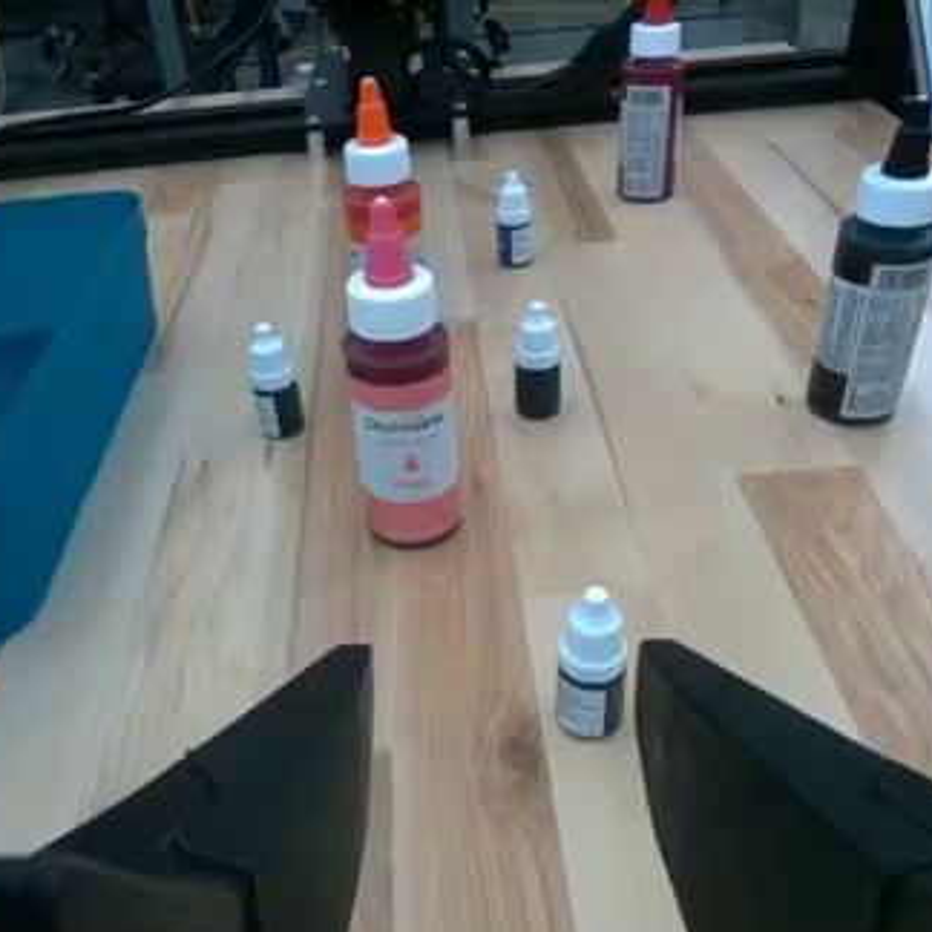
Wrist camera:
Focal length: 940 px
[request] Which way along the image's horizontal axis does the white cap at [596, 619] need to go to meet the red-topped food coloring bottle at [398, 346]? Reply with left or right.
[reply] left
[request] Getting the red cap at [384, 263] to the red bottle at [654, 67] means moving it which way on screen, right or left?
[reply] right
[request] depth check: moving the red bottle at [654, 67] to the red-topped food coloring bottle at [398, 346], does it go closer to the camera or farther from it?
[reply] closer
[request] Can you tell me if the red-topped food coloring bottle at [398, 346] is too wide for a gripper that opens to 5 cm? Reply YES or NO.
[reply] NO
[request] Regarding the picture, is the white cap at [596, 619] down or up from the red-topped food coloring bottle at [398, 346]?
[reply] down
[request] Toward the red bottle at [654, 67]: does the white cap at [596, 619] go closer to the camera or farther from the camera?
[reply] farther
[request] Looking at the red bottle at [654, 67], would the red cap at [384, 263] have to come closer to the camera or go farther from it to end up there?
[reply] farther
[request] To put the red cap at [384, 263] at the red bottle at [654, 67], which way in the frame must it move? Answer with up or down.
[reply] up
